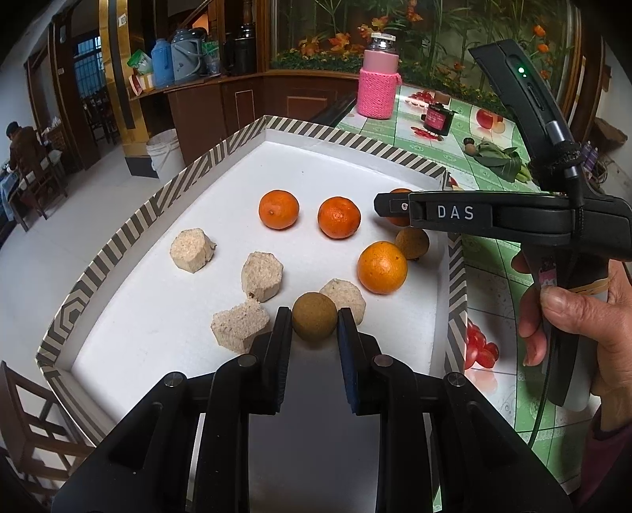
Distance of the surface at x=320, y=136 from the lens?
about 0.258 m
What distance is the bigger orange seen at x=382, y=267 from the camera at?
about 0.146 m
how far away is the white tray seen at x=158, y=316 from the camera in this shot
about 0.133 m
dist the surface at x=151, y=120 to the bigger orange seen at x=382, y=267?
about 2.056 m
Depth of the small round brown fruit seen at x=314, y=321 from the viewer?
about 0.113 m
